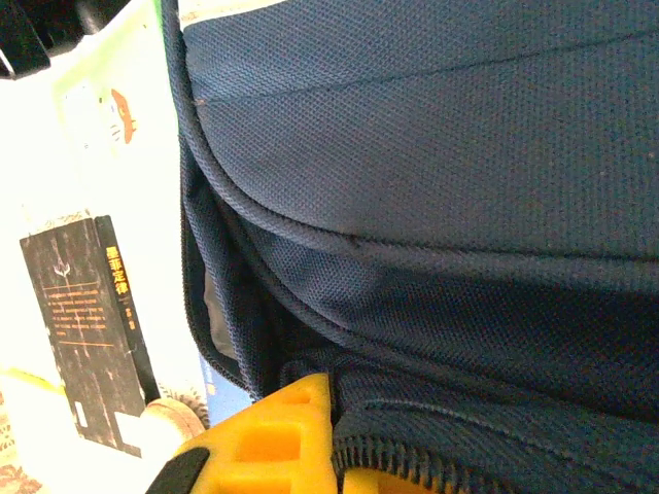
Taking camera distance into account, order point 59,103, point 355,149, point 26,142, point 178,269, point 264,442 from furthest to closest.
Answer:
1. point 26,142
2. point 59,103
3. point 178,269
4. point 355,149
5. point 264,442

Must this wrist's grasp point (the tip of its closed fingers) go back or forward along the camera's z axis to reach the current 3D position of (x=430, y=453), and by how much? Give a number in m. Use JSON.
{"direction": "back", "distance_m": 0.034}

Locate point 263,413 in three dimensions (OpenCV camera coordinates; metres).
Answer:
(-0.013, 0.030, 0.073)

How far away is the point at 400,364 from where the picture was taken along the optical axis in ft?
0.311

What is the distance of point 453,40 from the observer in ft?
0.276

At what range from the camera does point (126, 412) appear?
341 millimetres

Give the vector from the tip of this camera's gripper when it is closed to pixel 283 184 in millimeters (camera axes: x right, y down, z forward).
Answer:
(-13, -51, 5)

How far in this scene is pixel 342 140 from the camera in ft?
0.304

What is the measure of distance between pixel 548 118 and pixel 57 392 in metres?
0.520

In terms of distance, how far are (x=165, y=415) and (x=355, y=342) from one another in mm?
240

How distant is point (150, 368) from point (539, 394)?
0.315m

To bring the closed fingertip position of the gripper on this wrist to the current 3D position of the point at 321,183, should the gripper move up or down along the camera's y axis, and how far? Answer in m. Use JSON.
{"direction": "up", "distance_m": 0.050}

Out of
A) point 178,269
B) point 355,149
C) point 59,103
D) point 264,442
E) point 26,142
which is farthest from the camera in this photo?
point 26,142

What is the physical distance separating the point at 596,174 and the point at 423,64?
0.041 meters

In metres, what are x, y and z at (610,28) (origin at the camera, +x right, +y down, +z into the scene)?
(0.052, -0.041, 0.075)

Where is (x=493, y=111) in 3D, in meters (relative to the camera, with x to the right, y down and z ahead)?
(0.033, -0.028, 0.082)

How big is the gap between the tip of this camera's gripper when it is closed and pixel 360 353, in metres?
0.013

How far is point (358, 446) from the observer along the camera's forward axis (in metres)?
0.062

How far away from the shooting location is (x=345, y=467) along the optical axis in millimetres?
59

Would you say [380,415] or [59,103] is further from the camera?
[59,103]

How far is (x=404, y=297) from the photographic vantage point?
0.096 meters

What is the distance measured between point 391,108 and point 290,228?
0.117ft

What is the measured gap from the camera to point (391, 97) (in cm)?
8.9

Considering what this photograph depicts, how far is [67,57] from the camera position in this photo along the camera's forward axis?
294mm

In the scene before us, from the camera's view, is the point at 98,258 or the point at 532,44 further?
the point at 98,258

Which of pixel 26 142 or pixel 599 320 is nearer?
pixel 599 320
